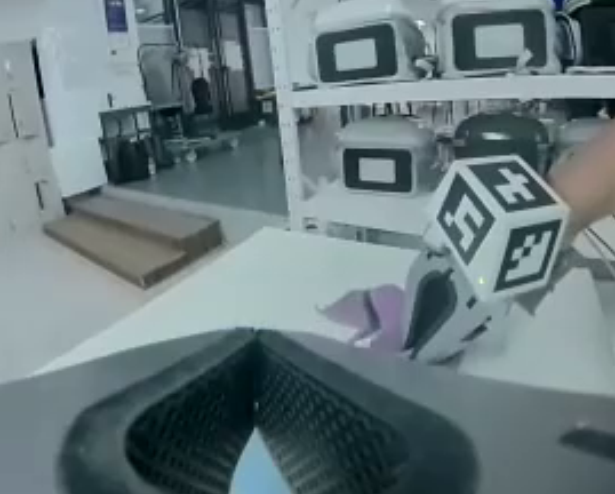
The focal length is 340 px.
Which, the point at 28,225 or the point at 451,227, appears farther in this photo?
the point at 28,225

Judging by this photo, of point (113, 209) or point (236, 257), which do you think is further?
point (113, 209)

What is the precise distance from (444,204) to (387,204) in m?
0.86

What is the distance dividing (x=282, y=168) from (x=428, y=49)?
2351 millimetres

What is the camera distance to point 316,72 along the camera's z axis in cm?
91.3

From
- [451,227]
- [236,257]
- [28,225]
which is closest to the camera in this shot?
[451,227]

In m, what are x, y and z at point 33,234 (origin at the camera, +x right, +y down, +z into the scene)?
(-2.507, -0.008, 2.615)

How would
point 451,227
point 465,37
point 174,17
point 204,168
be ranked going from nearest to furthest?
point 451,227 < point 465,37 < point 204,168 < point 174,17

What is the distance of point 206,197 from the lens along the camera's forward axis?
2481 mm

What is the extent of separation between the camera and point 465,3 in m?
0.68

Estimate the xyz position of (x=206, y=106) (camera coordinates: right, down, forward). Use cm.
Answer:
(-147.5, -206.4, 464.6)

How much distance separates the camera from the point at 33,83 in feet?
7.30

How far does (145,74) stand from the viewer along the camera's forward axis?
148.93 inches

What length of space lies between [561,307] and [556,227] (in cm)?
28.2

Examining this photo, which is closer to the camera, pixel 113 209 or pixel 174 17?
pixel 113 209

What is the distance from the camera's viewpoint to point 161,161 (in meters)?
3.44

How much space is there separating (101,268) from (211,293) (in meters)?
2.04

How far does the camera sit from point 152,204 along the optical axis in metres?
2.68

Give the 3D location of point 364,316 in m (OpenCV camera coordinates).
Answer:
(0.072, 0.089, 0.446)

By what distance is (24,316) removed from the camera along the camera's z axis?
1.63m

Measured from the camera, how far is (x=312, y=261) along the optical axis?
60.1 cm

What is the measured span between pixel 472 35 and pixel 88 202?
3296mm

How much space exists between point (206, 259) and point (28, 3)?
123.78 inches
